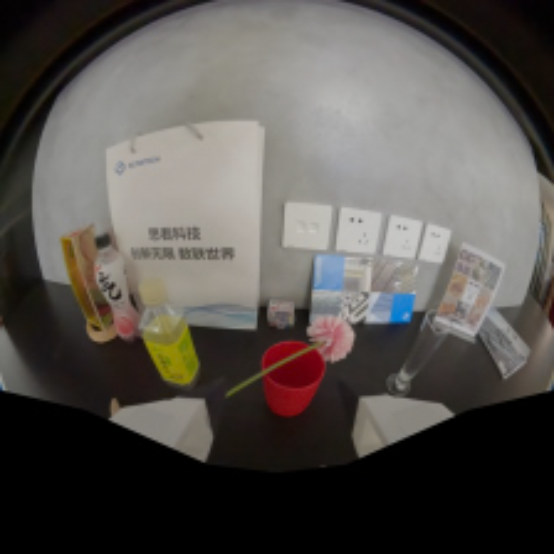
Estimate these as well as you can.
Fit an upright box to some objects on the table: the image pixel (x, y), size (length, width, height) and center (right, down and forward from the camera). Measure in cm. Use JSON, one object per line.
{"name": "yellow drink bottle", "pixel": [166, 332], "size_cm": [6.2, 3.2, 17.0], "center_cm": [-13.5, 8.9, 24.0]}

